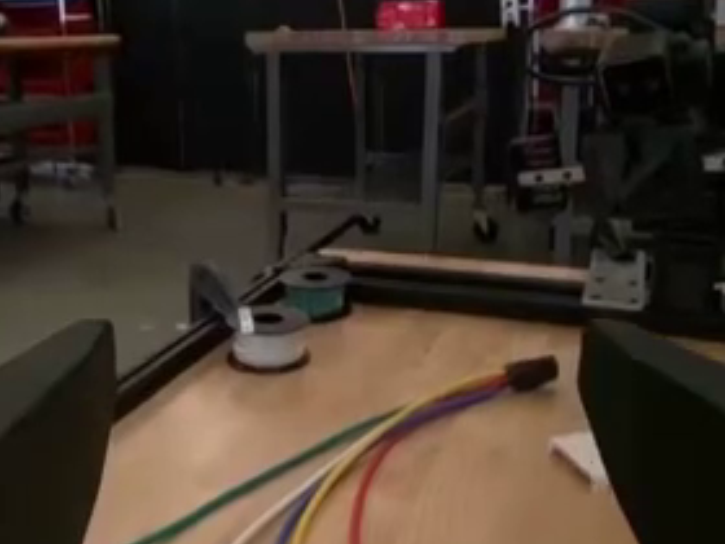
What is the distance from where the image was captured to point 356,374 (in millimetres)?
650

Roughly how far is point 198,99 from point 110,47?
0.89m

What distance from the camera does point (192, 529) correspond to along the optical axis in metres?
0.45

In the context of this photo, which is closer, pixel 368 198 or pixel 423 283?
pixel 423 283

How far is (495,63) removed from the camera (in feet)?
11.29

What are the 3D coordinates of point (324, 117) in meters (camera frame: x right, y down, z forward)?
(-0.175, -0.700, 3.768)

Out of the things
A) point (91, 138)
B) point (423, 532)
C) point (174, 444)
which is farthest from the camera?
point (91, 138)

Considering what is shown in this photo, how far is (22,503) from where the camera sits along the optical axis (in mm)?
76

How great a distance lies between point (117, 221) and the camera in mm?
3906

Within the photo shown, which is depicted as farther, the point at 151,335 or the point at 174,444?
the point at 151,335

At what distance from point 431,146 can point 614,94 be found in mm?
2170

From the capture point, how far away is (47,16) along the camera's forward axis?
4.45 metres

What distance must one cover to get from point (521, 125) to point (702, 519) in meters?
3.39

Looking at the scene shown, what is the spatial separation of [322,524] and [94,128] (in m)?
4.04

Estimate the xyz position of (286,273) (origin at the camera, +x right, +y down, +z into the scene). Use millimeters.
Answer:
(-75, 0, 811)

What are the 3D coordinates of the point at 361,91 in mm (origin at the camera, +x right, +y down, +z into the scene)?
(-11, -780, 3602)

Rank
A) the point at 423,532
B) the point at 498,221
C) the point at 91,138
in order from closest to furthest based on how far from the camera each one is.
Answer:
the point at 423,532 < the point at 498,221 < the point at 91,138

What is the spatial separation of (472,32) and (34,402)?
271.0 centimetres

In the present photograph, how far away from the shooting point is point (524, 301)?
2.508 ft

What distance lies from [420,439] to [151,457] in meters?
0.17

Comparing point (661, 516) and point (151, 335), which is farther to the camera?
point (151, 335)

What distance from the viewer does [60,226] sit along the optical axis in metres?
3.83

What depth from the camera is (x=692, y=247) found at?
0.73 metres
